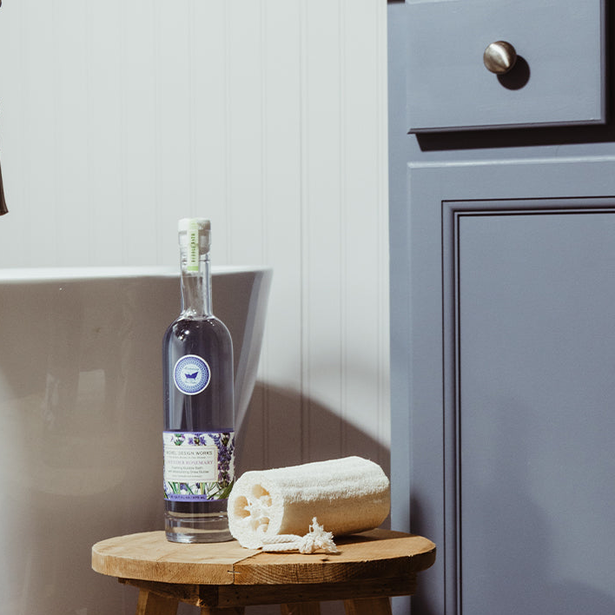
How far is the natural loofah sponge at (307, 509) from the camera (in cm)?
289.0
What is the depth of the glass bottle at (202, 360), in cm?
293.4
